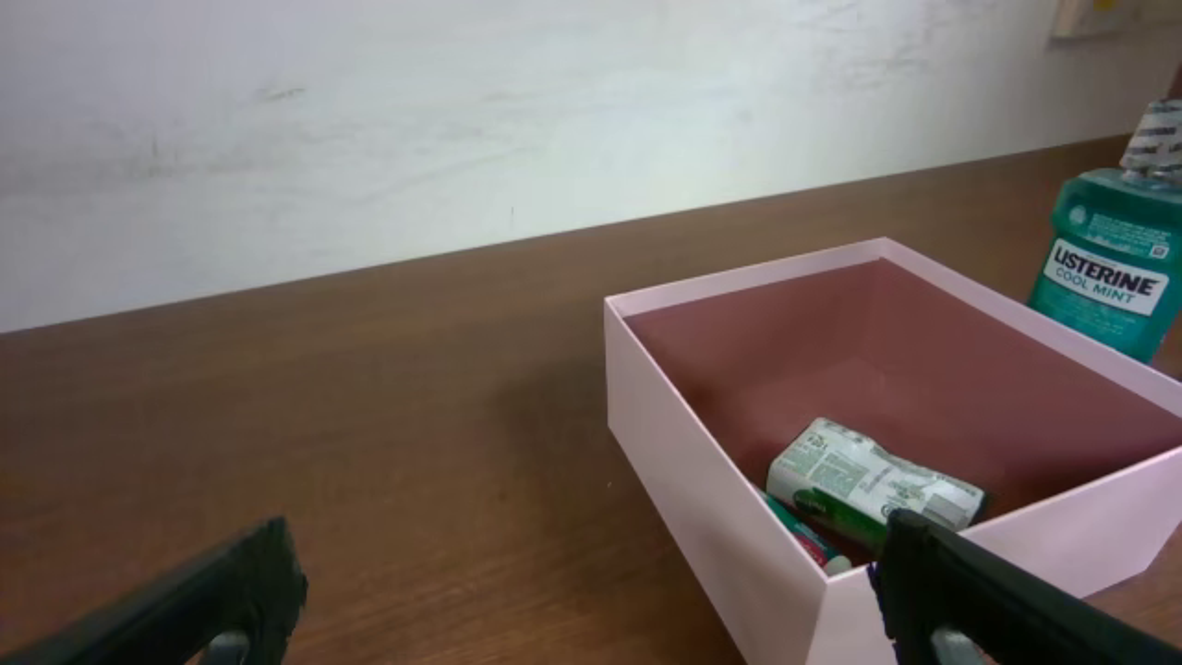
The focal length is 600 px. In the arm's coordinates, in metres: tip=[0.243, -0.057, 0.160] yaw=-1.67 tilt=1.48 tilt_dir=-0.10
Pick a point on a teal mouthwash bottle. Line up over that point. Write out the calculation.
Teal mouthwash bottle: at (1110, 279)
Where the gripper would land: below the picture
Offset right in the picture ≈ 0.286 m
Offset up in the picture ≈ 0.234 m
Picture right, in the arm's axes = (cos(yaw), sin(yaw)) = (cos(-1.67), sin(-1.67)) = (-0.099, -0.995)
Picture up, in the arm's axes = (-sin(yaw), cos(yaw)) = (0.995, -0.099)
Move = offset right · picture right + offset up · picture up = 0.286 · (-0.099, -0.995) + 0.234 · (0.995, -0.099) = (0.205, -0.308) m
New position = tip + move = (0.243, -0.057) + (0.205, -0.308) = (0.448, -0.365) m
Distance to move = √(0.205² + (-0.308)²) = 0.370 m
Lined up before moving (within 0.02 m)? 0.370 ≥ 0.02, so no
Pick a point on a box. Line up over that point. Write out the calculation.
Box: at (852, 335)
Where the gripper would land: below the picture
Offset right in the picture ≈ 0.169 m
Offset up in the picture ≈ 0.279 m
Picture right, in the arm's axes = (cos(yaw), sin(yaw)) = (cos(-1.67), sin(-1.67)) = (-0.099, -0.995)
Picture up, in the arm's axes = (-sin(yaw), cos(yaw)) = (0.995, -0.099)
Move = offset right · picture right + offset up · picture up = 0.169 · (-0.099, -0.995) + 0.279 · (0.995, -0.099) = (0.261, -0.196) m
New position = tip + move = (0.243, -0.057) + (0.261, -0.196) = (0.504, -0.253) m
Distance to move = √(0.261² + (-0.196)²) = 0.326 m
Lined up before moving (within 0.02 m)? 0.326 ≥ 0.02, so no
